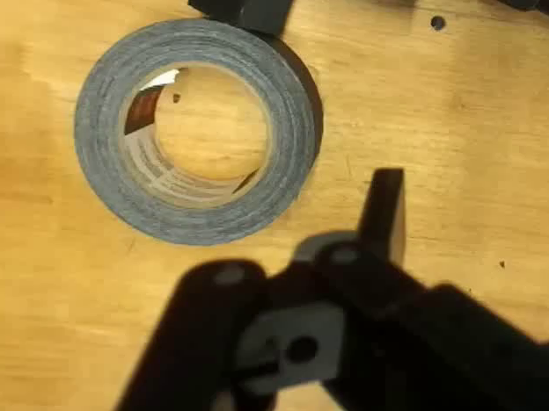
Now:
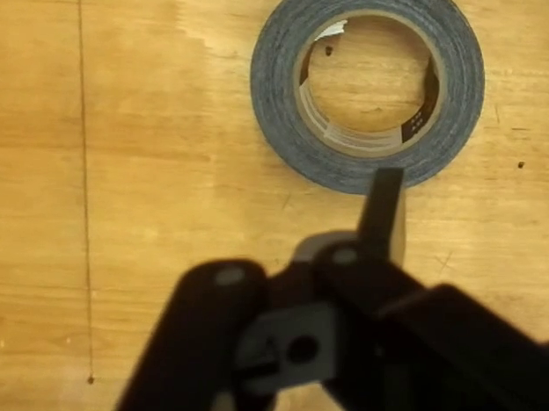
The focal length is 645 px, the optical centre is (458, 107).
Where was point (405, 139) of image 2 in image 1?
[236, 190]
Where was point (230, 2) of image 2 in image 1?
[77, 46]
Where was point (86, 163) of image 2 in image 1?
out of view
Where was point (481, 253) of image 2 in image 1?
hidden
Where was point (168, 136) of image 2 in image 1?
[11, 177]
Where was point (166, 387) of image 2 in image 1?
on the gripper
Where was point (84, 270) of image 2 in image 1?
out of view
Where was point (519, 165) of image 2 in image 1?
hidden
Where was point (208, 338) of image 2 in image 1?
on the gripper
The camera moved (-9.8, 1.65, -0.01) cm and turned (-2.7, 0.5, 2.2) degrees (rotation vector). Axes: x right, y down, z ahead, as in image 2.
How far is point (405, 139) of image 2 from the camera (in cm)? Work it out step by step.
In image 1: (236, 190)
Lens distortion: small
Corrected for the turn = (236, 190) rotated by (2.7, -0.5, -2.2) degrees = (234, 168)
Shift in x = 234 - 405 = -171 px
Pixels from centre = 234 - 458 = -224 px
Depth = (focal length × move right - pixels from centre × move ahead) / shift = (645 × (-9.8) - (-224) × (-0.01)) / (-171) = (-6321 - 2.24) / (-171) = -6323.24 / (-171) = 37.0 cm
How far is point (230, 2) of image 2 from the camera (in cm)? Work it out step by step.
In image 1: (77, 46)
Lens distortion: small
Corrected for the turn = (77, 46) rotated by (2.7, -0.5, -2.2) degrees = (65, 30)
Shift in x = 65 - 230 = -165 px
Pixels from centre = 65 - 458 = -393 px
Depth = (focal length × move right - pixels from centre × move ahead) / shift = (645 × (-9.8) - (-393) × (-0.01)) / (-165) = (-6321 - 3.93) / (-165) = -6324.93 / (-165) = 38.3 cm
